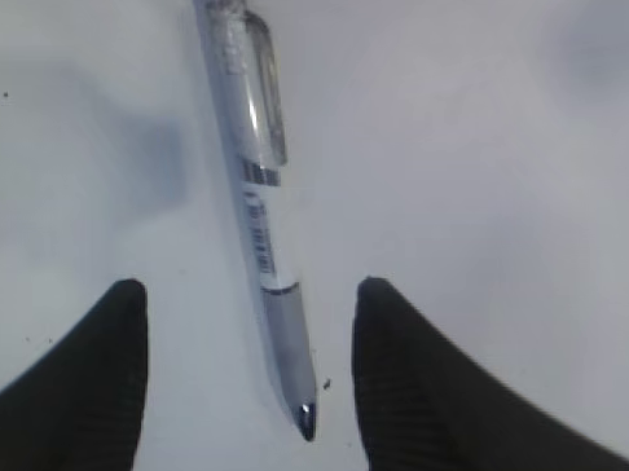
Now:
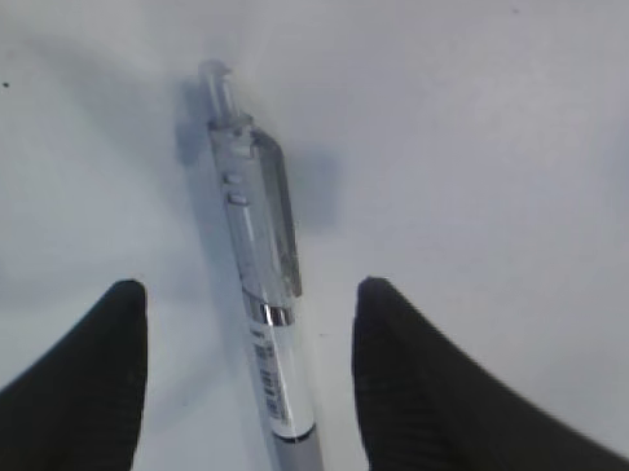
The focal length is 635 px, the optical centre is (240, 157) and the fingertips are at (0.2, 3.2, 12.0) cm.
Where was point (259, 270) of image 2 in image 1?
[252, 133]
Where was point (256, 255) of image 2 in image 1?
[249, 120]
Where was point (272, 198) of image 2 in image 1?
[262, 73]
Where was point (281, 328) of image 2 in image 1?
[270, 188]
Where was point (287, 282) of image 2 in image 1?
[276, 154]
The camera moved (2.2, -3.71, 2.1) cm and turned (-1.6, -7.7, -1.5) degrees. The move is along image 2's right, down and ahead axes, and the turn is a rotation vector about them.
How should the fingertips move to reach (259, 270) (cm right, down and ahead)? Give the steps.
Same point in image 1: (252, 133)
Lens distortion: small
Without the rotation = (252, 133) rotated by (1.6, 7.7, 1.5) degrees = (339, 116)
Parallax in y = 116 - 270 = -154 px
Pixels from centre = 116 - 157 = -41 px
Depth = (focal length · move down - pixels from centre · move ahead) / parallax = (635 · (-3.71) - (-41) · 2.1) / (-154) = (-2355.85 - (-86.1)) / (-154) = -2269.75 / (-154) = 14.7 cm
Right of the camera = (x - centre x) · depth / focal length = (259 - 240) · 14.7 / 635 = 0.4 cm
Down from the camera = (y - centre y) · depth / focal length = (270 - 157) · 14.7 / 635 = 2.6 cm
From the fingertips = (right, down, depth) - fingertips = (0.4, 2.6, 14.7) - (0.2, 3.2, 12.0) = (0.2, -0.6, 2.7) cm
Would the fingertips close on that exact spot? no
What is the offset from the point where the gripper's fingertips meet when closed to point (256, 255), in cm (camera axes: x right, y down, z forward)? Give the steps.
Same point in image 1: (249, 120)
Lens distortion: small
Without the rotation = (249, 120) rotated by (1.6, 7.7, 1.5) degrees = (336, 103)
Parallax in y = 103 - 255 = -152 px
Pixels from centre = 103 - 157 = -54 px
Depth = (focal length · move down - pixels from centre · move ahead) / parallax = (635 · (-3.71) - (-54) · 2.1) / (-152) = (-2355.85 - (-113.4)) / (-152) = -2242.45 / (-152) = 14.8 cm
Right of the camera = (x - centre x) · depth / focal length = (256 - 240) · 14.8 / 635 = 0.4 cm
Down from the camera = (y - centre y) · depth / focal length = (255 - 157) · 14.8 / 635 = 2.3 cm
From the fingertips = (right, down, depth) - fingertips = (0.4, 2.3, 14.8) - (0.2, 3.2, 12.0) = (0.2, -0.9, 2.8) cm
Would the fingertips close on that exact spot? no
